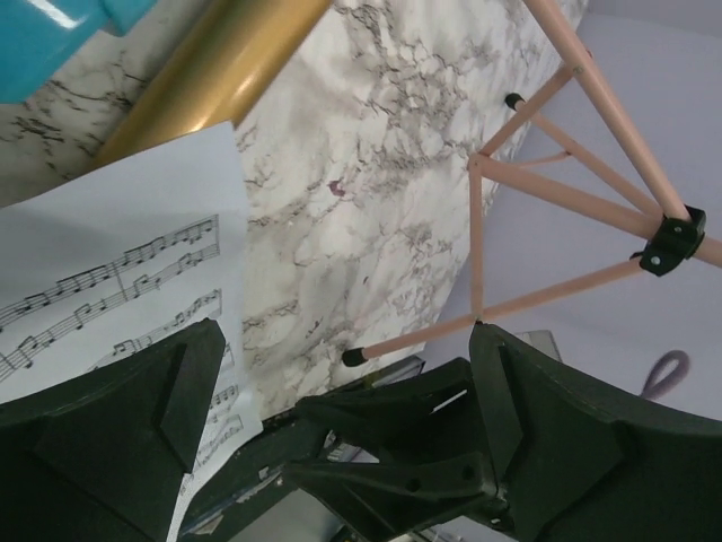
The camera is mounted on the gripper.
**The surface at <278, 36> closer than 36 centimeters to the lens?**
yes

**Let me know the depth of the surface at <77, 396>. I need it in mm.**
About 81 millimeters from the camera.

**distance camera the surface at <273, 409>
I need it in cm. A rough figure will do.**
Estimated at 40 centimeters.

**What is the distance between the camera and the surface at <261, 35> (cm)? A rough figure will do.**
16 centimeters, roughly.

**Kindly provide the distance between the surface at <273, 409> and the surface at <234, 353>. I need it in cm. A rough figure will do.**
Close to 14 centimeters.

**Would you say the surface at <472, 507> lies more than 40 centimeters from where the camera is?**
no

